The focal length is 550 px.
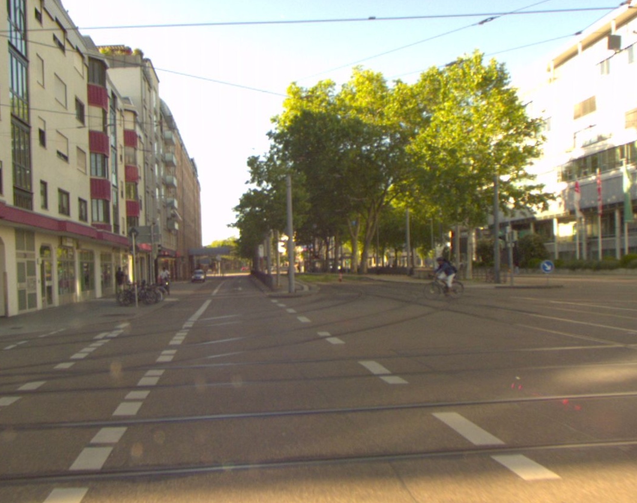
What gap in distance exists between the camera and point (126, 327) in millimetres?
15364

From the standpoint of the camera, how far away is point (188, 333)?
538 inches

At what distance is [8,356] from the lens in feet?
33.4

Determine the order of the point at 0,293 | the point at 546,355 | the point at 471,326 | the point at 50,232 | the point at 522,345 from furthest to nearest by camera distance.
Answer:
the point at 50,232, the point at 0,293, the point at 471,326, the point at 522,345, the point at 546,355

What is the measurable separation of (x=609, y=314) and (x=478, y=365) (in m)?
8.62

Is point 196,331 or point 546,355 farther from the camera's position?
point 196,331

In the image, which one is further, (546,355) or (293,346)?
(293,346)

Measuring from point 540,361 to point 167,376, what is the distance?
19.0ft

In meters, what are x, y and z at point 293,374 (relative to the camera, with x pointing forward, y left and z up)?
(8.02, 0.44, -1.83)

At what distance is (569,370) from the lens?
27.7 ft

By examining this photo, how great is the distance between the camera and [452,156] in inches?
1503

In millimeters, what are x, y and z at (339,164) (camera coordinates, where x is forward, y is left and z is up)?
(52313, -1313, 8012)

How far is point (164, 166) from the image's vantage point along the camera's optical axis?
208 ft

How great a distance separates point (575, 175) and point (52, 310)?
63.5 m

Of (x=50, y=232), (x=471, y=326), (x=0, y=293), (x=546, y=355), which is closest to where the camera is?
(x=546, y=355)

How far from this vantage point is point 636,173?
49776mm

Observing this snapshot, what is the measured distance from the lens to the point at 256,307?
65.2ft

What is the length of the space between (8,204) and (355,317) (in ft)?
43.5

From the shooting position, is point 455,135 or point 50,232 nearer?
point 50,232

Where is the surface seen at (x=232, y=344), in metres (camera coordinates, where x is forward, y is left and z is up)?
(10.94, 1.84, -1.92)

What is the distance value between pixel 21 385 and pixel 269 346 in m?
4.78

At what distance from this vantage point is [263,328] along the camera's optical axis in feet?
44.6

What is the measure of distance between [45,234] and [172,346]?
1445 cm
